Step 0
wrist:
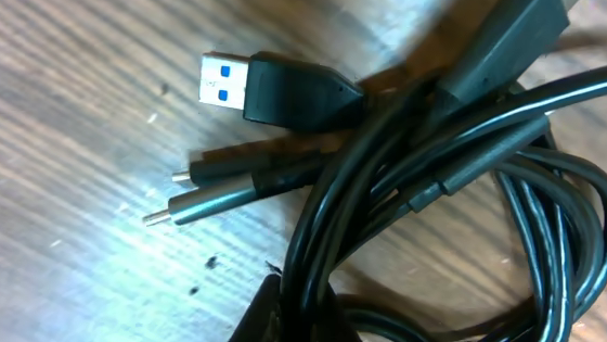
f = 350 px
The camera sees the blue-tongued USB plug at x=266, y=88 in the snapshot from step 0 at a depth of 9.0 cm.
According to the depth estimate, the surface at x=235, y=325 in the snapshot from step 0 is 12.3 cm from the camera.
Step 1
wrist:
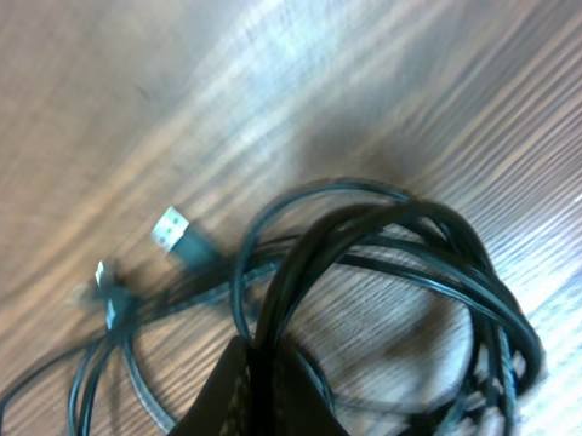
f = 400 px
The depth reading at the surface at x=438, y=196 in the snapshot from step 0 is 8.7 cm.
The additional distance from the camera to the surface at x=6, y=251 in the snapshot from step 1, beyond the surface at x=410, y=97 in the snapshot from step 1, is 3.1 cm.
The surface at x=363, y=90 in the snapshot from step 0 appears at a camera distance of 9.2 cm.
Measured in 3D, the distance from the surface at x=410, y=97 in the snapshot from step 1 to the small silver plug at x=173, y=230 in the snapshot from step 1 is 11.4 cm.
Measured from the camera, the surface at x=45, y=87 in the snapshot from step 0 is 9.5 cm away.
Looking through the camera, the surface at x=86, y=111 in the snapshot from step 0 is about 9.8 cm away.
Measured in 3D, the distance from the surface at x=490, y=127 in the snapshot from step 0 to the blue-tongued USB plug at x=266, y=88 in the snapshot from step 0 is 5.4 cm.
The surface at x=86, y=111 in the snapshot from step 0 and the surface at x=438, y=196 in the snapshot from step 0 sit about 9.7 cm from each other.
